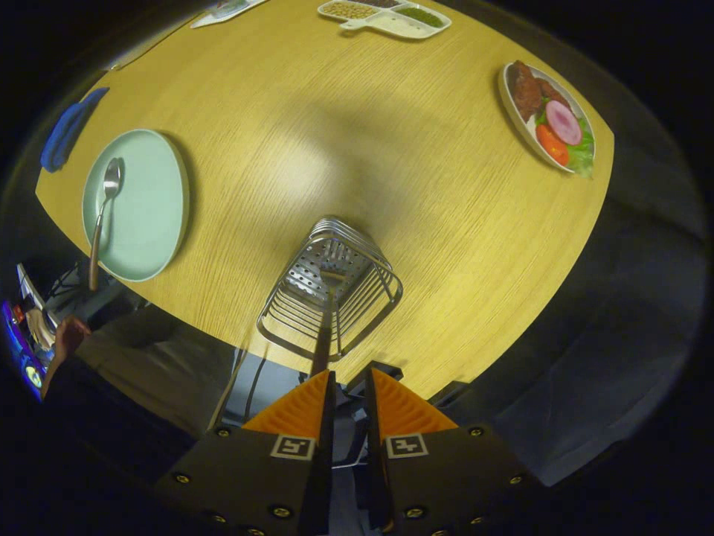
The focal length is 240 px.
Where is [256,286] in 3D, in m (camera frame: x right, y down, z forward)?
(-0.109, 0.022, 0.247)

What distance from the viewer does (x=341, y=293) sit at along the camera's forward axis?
25.1 centimetres

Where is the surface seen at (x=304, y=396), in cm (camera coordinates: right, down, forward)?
(-2.6, 7.2, 10.2)

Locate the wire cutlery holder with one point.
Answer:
(288, 320)

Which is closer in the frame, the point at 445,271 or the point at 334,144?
the point at 334,144

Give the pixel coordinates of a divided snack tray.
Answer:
(385,16)

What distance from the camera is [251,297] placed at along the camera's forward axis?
0.826ft

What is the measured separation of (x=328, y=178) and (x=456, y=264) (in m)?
0.172

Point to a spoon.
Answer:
(102, 216)

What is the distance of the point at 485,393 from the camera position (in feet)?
1.153

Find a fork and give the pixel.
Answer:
(323,336)

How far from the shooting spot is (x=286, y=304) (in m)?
0.254

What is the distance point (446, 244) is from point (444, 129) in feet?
0.469

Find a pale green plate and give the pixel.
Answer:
[151,205]

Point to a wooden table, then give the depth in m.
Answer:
(355,141), 0.201 m

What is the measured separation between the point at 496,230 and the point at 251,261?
0.892 ft

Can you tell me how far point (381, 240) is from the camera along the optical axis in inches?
9.53

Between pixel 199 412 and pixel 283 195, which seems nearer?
pixel 283 195

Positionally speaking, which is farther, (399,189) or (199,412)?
(199,412)

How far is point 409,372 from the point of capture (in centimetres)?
32.3

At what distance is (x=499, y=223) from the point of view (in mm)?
242

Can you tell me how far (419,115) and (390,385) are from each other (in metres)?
0.261

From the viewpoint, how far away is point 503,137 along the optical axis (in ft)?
0.653
